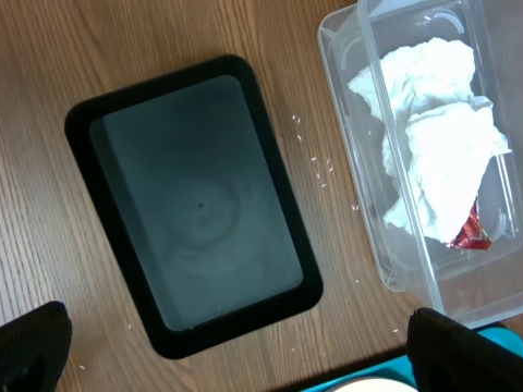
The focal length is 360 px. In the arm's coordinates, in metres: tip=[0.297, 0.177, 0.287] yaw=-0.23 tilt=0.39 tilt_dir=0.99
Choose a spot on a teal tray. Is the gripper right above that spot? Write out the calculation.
Teal tray: at (393, 369)
Going straight down, the gripper lands at: (201, 203)
Offset right in the picture ≈ 0.232 m
Offset up in the picture ≈ -0.203 m
Picture right, in the arm's axes = (cos(yaw), sin(yaw)) = (cos(-0.23), sin(-0.23)) = (0.974, -0.228)
Picture up, in the arm's axes = (-sin(yaw), cos(yaw)) = (0.228, 0.974)
Move = offset right × picture right + offset up × picture up = 0.232 × (0.974, -0.228) + (-0.203) × (0.228, 0.974) = (0.180, -0.251) m
Goal = tip + move = (0.297, 0.177) + (0.180, -0.251) = (0.477, -0.074) m
Length of the move = √(0.180² + (-0.251)²) = 0.309 m
Lined up (within 0.02 m)? 0.309 ≥ 0.02, so no
